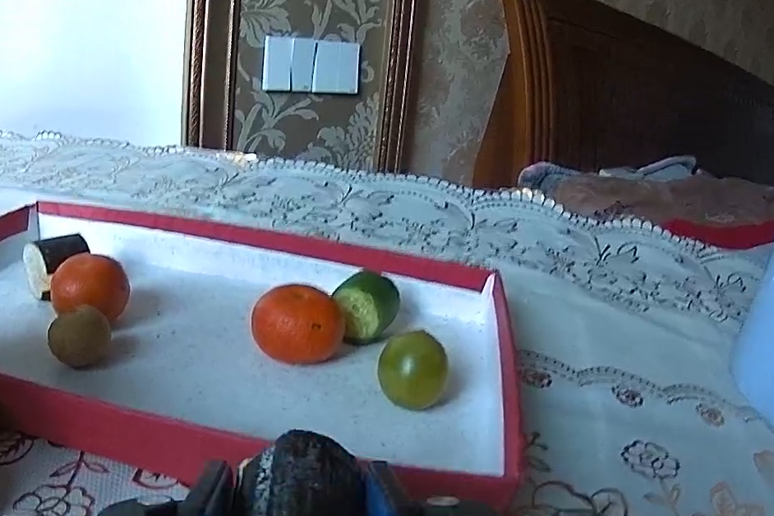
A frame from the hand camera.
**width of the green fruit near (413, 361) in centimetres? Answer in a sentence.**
It's about 3.1 cm across.

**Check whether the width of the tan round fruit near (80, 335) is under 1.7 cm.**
No

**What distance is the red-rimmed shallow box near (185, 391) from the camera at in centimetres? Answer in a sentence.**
It's roughly 27.2 cm from the lens.

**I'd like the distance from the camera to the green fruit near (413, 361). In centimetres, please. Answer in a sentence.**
I'd estimate 25.9 cm.

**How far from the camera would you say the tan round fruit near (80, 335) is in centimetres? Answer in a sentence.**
The tan round fruit near (80, 335) sits about 27.0 cm away.

